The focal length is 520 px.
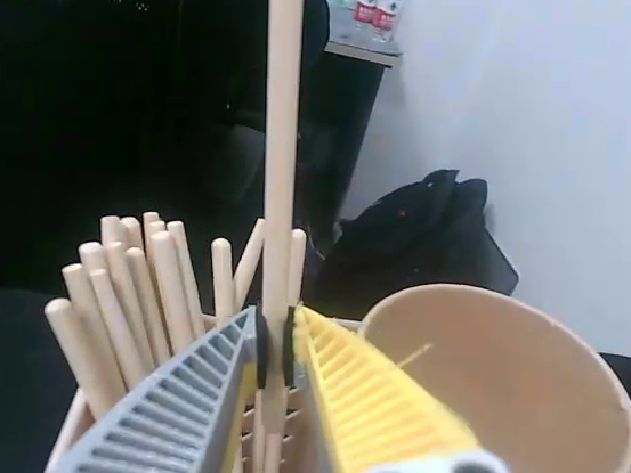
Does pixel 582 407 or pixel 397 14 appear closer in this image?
pixel 582 407

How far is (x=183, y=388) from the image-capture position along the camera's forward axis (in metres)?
0.095

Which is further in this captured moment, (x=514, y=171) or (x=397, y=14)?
(x=397, y=14)

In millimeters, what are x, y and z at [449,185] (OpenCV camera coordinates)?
(248, -96, 963)

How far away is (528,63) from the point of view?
85.9 centimetres

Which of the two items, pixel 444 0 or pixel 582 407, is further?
pixel 444 0

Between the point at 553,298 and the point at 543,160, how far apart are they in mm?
217

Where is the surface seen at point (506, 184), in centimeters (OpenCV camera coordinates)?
(33.0, -9.1, 89.7)

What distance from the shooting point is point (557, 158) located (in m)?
0.795

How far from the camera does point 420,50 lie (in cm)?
107.9

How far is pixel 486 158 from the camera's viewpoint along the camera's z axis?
0.946m

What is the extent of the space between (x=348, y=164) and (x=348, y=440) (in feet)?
3.684

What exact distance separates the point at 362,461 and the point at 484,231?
2.978ft

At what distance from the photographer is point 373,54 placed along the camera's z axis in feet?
3.399

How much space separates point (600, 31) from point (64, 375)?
78.8cm

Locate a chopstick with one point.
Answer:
[284,140]

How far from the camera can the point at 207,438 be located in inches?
3.38

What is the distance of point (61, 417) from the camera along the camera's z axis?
0.301 m
